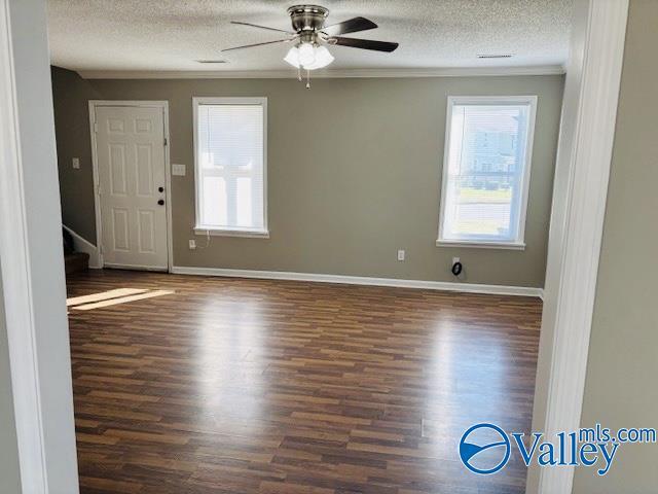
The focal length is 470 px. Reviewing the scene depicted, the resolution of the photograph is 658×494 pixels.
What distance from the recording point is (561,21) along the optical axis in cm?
315

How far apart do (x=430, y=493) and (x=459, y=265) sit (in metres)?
3.63

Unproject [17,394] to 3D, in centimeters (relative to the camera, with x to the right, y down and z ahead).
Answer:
(-78, 37, 118)

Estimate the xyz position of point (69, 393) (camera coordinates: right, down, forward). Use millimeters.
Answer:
(-715, 403, 1292)

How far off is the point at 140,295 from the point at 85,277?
1220 millimetres

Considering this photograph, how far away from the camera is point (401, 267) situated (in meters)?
5.59

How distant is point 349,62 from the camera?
4.81m

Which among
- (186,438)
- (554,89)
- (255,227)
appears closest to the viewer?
(186,438)

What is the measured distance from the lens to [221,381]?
315 centimetres

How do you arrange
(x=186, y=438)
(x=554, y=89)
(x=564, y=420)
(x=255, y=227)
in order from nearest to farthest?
(x=564, y=420) < (x=186, y=438) < (x=554, y=89) < (x=255, y=227)

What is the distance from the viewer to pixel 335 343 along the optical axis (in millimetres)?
3857

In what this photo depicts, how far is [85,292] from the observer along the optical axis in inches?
203

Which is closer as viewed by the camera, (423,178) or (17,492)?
(17,492)

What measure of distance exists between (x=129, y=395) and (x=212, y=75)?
156 inches

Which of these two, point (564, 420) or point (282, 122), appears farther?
point (282, 122)

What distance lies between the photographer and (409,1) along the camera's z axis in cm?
283

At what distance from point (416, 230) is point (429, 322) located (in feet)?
4.68

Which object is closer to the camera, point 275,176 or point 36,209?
point 36,209

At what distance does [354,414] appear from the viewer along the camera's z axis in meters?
2.75

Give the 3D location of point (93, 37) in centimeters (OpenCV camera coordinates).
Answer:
(-198, -175, 393)

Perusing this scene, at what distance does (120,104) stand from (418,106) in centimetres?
368

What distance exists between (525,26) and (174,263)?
15.6 feet

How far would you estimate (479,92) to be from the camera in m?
5.11
